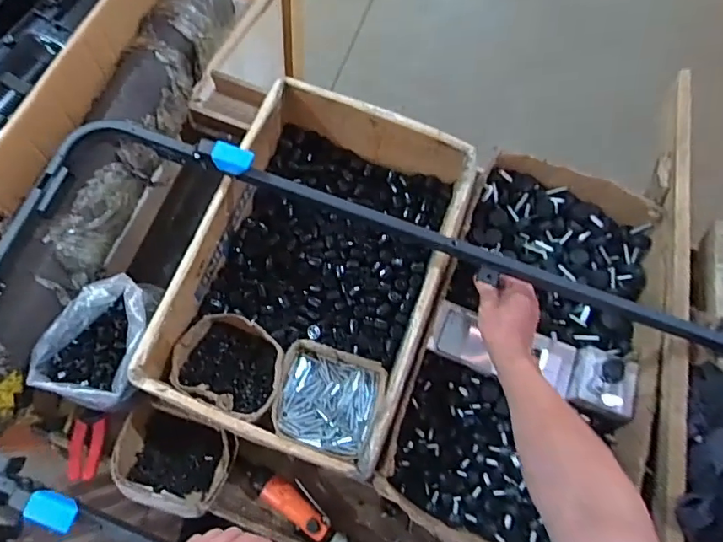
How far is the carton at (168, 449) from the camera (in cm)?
81.2
